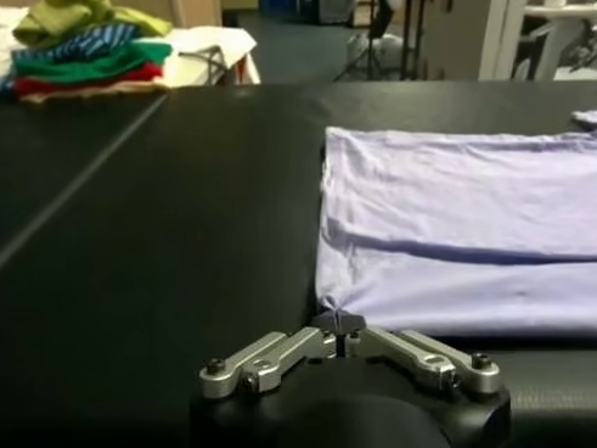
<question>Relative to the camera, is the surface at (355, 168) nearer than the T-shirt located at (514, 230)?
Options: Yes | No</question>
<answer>No</answer>
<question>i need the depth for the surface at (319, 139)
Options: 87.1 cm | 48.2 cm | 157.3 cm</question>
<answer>48.2 cm</answer>
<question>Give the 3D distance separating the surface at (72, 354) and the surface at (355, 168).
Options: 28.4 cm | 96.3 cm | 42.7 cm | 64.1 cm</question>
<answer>28.4 cm</answer>
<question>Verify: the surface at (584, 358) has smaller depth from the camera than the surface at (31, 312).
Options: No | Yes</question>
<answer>Yes</answer>
